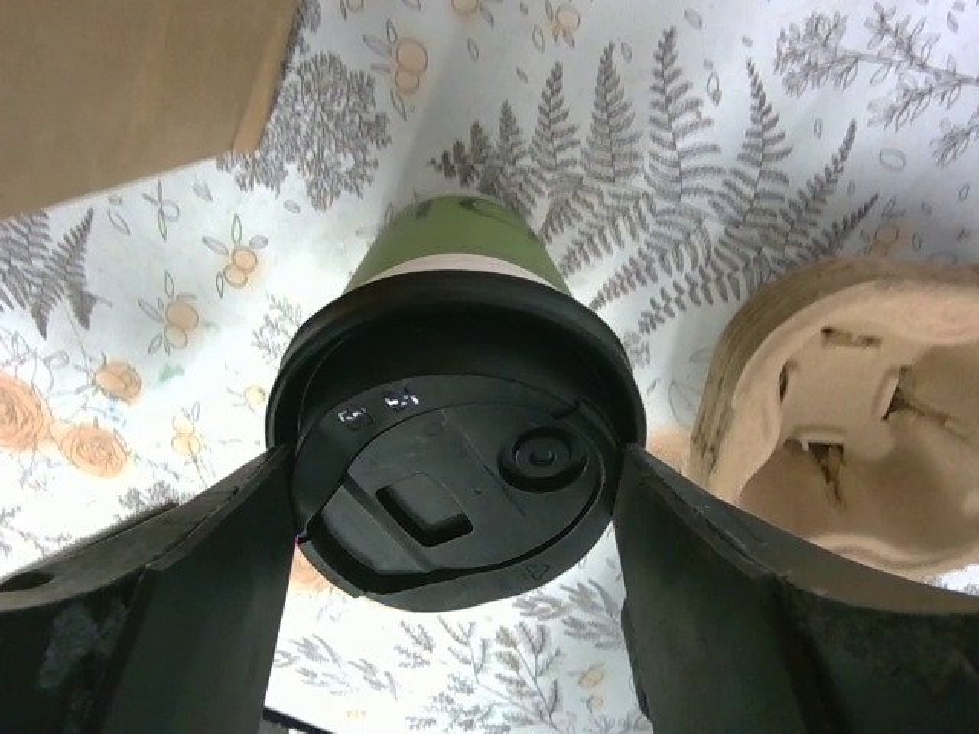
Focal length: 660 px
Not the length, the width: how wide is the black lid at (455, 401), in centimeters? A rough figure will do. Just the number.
7

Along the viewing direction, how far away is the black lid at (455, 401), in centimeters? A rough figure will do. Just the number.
13

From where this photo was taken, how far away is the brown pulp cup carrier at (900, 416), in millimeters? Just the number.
240

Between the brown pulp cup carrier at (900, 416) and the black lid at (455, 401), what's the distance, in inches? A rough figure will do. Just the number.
8

